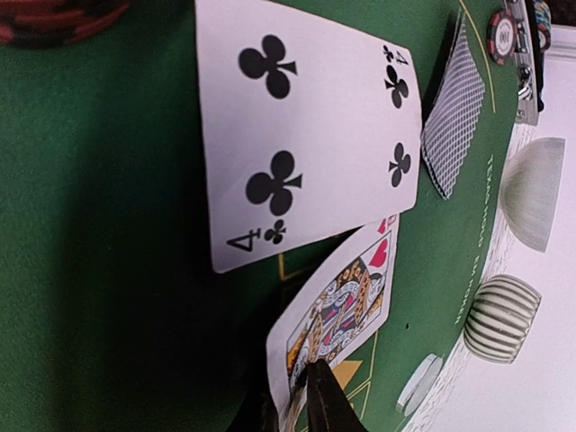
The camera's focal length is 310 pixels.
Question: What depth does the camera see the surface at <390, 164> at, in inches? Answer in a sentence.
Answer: The camera sees the surface at <390, 164> at a depth of 4.0 inches.

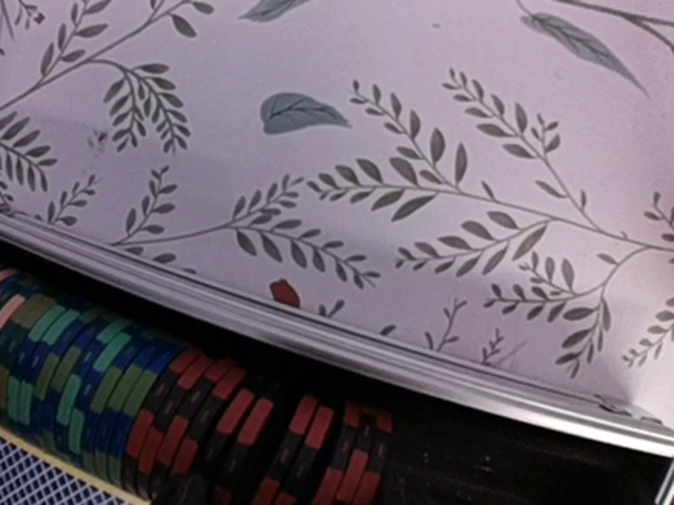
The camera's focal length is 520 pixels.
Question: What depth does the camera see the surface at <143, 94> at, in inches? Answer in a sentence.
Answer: The camera sees the surface at <143, 94> at a depth of 5.4 inches.

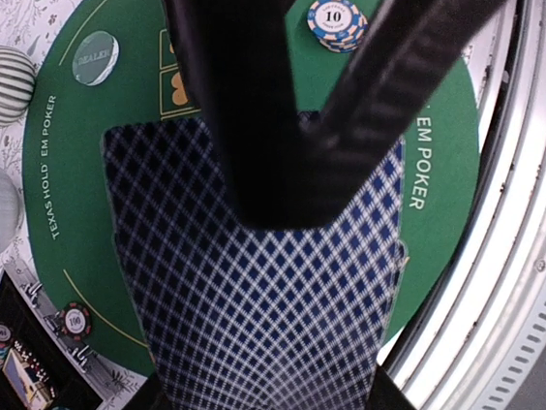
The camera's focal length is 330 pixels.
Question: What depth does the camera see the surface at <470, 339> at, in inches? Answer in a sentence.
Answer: The camera sees the surface at <470, 339> at a depth of 9.0 inches.

